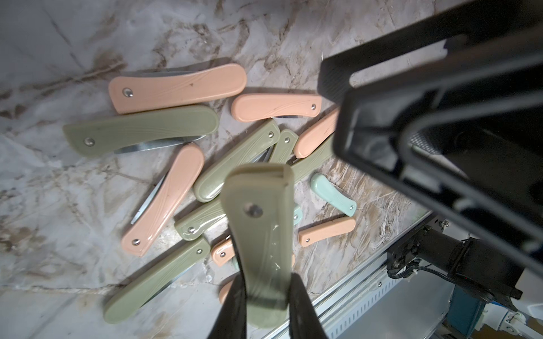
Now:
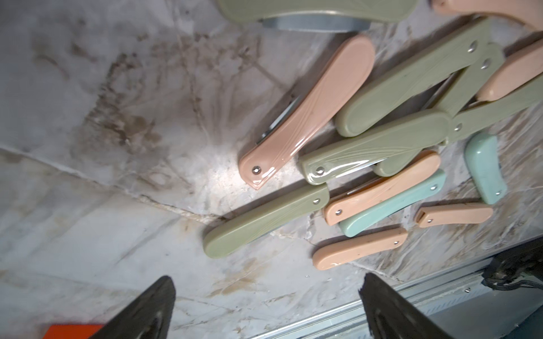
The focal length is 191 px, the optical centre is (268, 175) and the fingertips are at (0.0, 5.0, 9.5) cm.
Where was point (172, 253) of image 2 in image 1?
[74, 330]
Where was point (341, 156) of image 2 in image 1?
[204, 215]
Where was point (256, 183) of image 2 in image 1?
[139, 251]
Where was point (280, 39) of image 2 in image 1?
[133, 155]
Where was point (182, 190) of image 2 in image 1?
[74, 272]
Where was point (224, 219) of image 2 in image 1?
[122, 286]
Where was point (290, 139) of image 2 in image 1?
[157, 215]
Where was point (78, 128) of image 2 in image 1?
out of view
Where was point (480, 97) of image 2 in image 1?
[297, 156]
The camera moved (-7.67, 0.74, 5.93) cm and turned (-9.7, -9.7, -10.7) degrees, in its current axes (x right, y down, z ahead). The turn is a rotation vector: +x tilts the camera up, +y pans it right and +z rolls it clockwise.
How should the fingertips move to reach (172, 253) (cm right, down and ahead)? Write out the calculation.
In image 1: (74, 330)
Lens distortion: small
With the camera's turn undone = (74, 330) rotated by (9.7, 9.7, 10.7) degrees = (127, 240)
Shift in x = 127 - 172 = -45 px
Pixels from centre = 127 - 268 = -141 px
Depth = (focal length × move right - pixels from centre × move ahead) / shift = (191 × (-7.67) - (-141) × 5.93) / (-45) = (-1464.97 - (-836.13)) / (-45) = -628.84 / (-45) = 14.0 cm
Right of the camera ≈ -7.1 cm
Down from the camera ≈ 5.3 cm
From the fingertips = (right, down, depth) - fingertips = (-7.1, 5.3, 14.0) - (0.0, 5.0, 9.5) = (-7.1, 0.3, 4.5) cm
Would closing now pinch that exact spot? no
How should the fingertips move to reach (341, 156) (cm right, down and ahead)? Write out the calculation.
In image 1: (204, 215)
Lens distortion: small
With the camera's turn undone = (204, 215) rotated by (9.7, 9.7, 10.7) degrees = (236, 172)
Shift in x = 236 - 341 = -105 px
Pixels from centre = 236 - 268 = -32 px
Depth = (focal length × move right - pixels from centre × move ahead) / shift = (191 × (-7.67) - (-32) × 5.93) / (-105) = (-1464.97 - (-189.76)) / (-105) = -1275.21 / (-105) = 12.1 cm
Right of the camera = (x - centre x) × depth / focal length = (341 - 268) × 12.1 / 191 = 4.6 cm
Down from the camera = (y - centre y) × depth / focal length = (156 - 175) × 12.1 / 191 = -1.2 cm
From the fingertips = (right, down, depth) - fingertips = (4.6, -1.2, 12.1) - (0.0, 5.0, 9.5) = (4.6, -6.2, 2.6) cm
Would closing now pinch that exact spot? no
